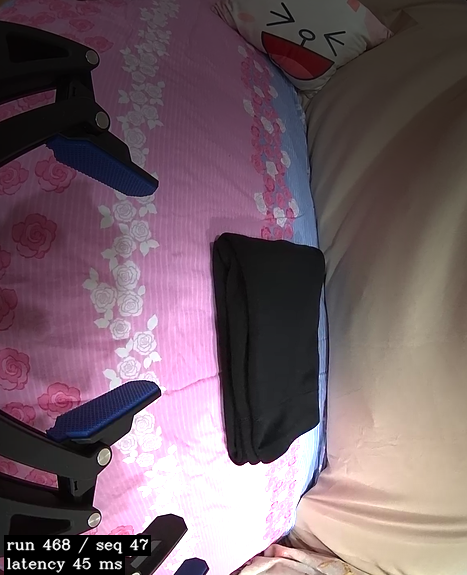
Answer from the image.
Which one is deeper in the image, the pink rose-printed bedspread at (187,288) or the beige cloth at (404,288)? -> beige cloth
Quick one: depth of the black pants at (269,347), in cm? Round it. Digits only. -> 29
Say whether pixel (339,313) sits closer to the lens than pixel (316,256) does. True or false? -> false
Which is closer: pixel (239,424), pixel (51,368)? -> pixel (51,368)
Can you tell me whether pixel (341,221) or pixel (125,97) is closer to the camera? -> pixel (125,97)
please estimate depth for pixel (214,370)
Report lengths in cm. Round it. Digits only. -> 30
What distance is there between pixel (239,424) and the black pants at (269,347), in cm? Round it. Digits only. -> 11
